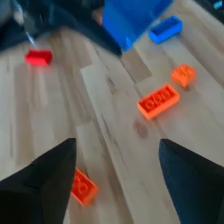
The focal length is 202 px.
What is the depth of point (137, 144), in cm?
33.2
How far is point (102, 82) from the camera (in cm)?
42.4
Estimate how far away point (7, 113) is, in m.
0.45
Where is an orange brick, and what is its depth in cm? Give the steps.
Pixel: (83, 186)
Endpoints: (74, 196), (89, 179)
Apparent size = √((89 - 74)² + (196 - 179)²) = 23 px
True size ≈ 3.3 cm
Depth = focal length × true size / apparent size = 202 × 3.3 / 23 = 29.0 cm
